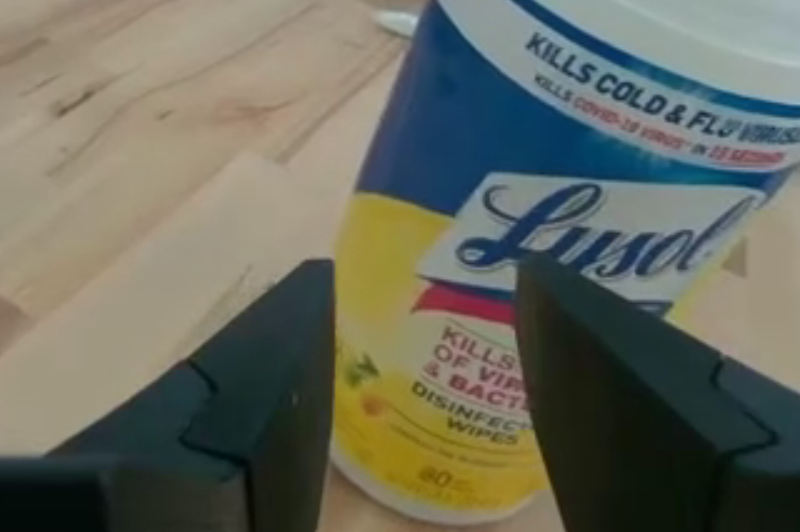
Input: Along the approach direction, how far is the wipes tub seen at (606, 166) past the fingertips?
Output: 0.076m
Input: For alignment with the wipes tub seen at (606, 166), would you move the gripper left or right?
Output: right
